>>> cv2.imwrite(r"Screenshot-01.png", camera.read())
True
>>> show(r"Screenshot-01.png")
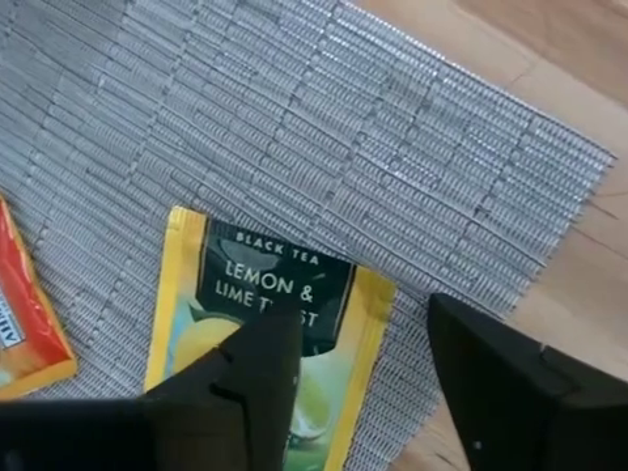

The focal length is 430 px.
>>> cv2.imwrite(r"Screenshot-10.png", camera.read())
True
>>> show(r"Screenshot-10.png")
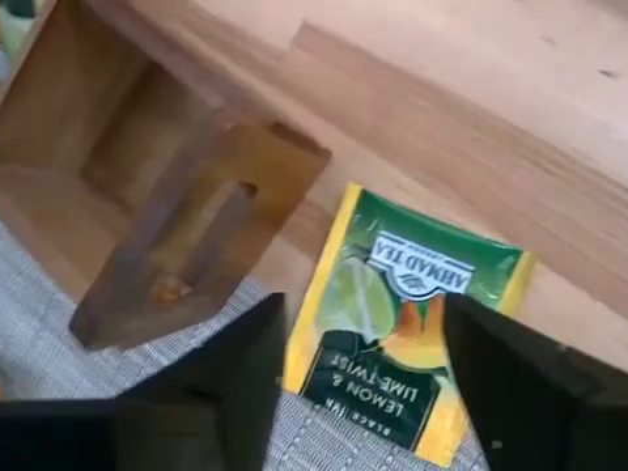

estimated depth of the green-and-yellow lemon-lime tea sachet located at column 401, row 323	0.143 metres
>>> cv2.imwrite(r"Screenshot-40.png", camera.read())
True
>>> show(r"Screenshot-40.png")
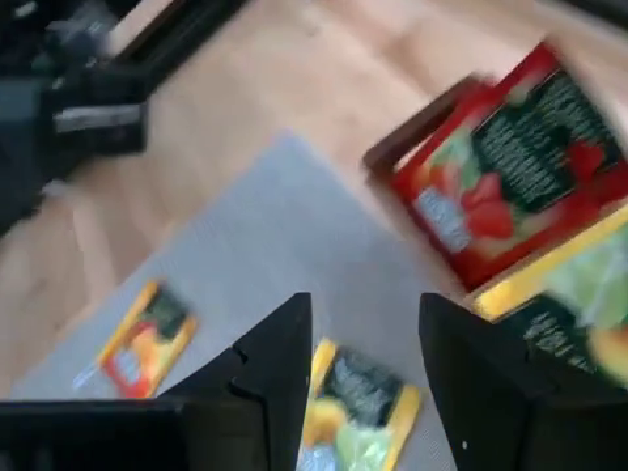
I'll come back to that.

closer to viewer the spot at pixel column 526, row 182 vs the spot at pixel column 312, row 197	the spot at pixel column 526, row 182
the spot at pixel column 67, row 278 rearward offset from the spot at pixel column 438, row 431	0.200 metres
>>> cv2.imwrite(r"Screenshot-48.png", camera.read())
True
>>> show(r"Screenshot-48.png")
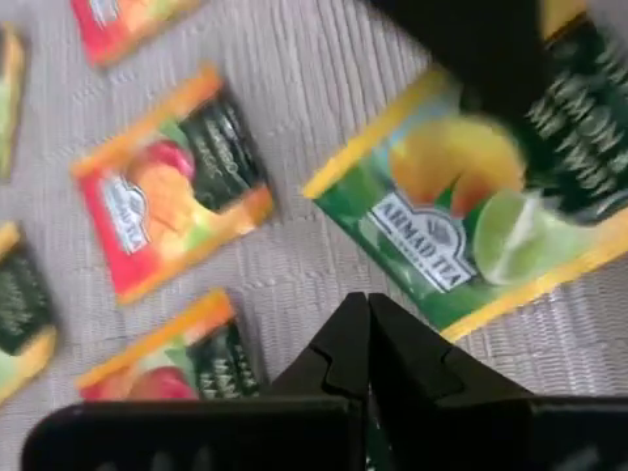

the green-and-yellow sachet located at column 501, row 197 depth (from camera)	0.126 metres
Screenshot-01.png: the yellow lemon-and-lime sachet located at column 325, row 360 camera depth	0.115 metres
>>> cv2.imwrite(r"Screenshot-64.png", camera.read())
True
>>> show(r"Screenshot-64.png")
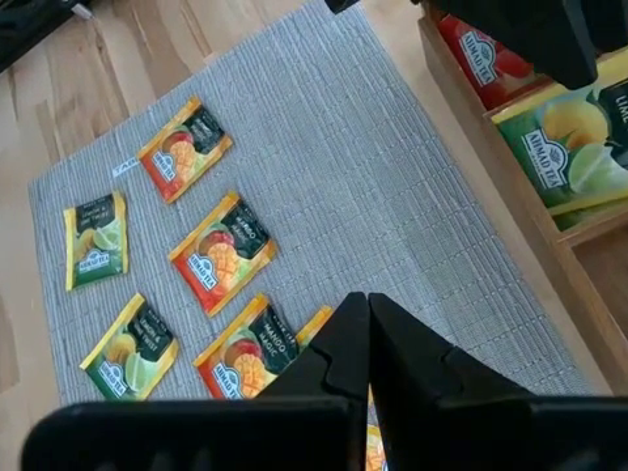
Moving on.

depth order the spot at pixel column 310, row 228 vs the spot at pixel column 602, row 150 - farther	the spot at pixel column 310, row 228
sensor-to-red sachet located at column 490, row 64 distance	0.242 metres
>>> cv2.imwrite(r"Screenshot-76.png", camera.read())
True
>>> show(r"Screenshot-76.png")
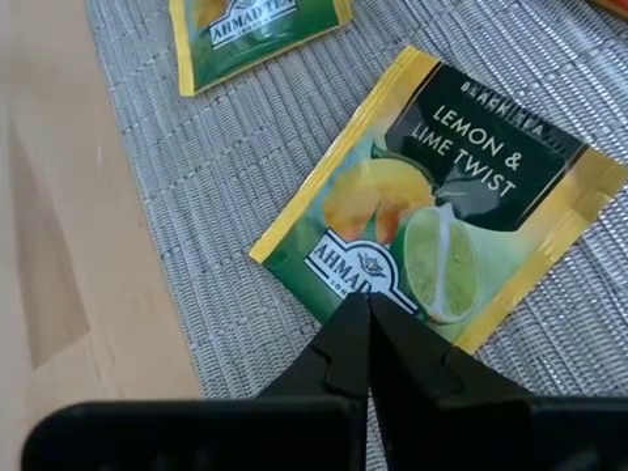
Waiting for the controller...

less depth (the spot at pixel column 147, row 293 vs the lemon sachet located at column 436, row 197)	the lemon sachet located at column 436, row 197
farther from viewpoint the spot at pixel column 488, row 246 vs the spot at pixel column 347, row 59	the spot at pixel column 347, row 59
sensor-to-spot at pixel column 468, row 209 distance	0.098 metres
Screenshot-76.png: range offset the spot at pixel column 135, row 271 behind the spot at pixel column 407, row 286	0.036 metres
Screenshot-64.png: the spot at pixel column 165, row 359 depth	0.324 metres
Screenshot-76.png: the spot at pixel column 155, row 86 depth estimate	0.149 metres
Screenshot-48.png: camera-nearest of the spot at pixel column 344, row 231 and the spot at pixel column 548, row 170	the spot at pixel column 548, row 170
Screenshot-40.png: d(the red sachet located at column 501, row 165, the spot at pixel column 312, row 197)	0.149 metres
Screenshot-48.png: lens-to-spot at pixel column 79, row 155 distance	0.188 metres
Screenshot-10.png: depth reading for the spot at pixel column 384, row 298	0.145 metres
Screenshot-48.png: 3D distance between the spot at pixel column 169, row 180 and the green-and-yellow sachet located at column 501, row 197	0.122 metres
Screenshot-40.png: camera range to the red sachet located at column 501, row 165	0.167 metres
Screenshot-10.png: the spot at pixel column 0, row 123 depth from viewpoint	0.137 metres
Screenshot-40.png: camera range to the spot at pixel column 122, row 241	0.380 metres
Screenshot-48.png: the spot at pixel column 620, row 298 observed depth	0.113 metres
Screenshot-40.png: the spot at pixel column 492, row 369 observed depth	0.066 metres
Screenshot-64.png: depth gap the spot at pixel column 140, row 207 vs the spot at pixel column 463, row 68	0.120 metres
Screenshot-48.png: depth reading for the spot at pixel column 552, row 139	0.122 metres
